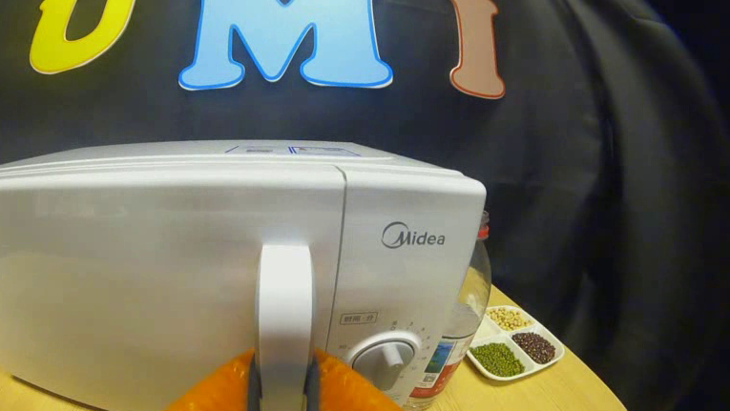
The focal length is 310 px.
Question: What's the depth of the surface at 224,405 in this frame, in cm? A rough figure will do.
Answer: 7 cm

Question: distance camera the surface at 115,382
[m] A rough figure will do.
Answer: 0.11 m

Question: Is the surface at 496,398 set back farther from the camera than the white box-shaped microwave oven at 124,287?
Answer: Yes

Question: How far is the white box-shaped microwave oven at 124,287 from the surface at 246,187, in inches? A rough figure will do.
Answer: 3 in

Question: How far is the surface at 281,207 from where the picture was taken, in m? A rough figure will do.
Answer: 0.11 m

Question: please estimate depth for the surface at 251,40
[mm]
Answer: 428 mm

